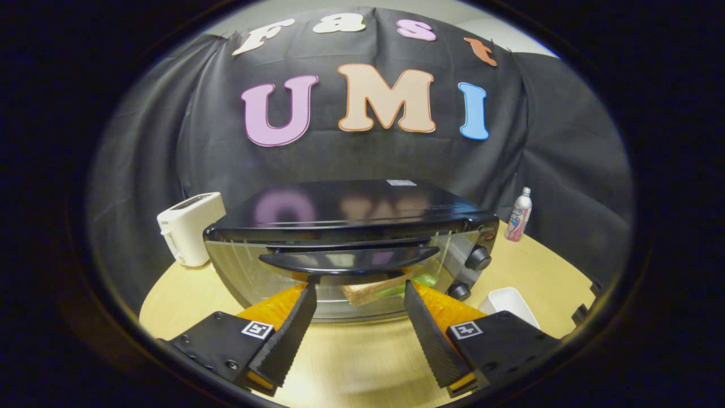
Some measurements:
Pixel column 391, row 117 appears at a camera distance of 0.53 m.
Pixel column 322, row 161 is farther from the camera than pixel column 277, row 326 by 0.50 m.
Looking at pixel column 428, row 302 and pixel column 399, row 120, what sits nearer the lens is pixel column 428, row 302.
The range from the camera to pixel column 281, row 85 is 0.43 m.
Pixel column 380, row 122 is at a depth of 0.54 m.
The distance separating pixel column 277, row 326 and pixel column 380, row 122 is roughly 0.62 m.
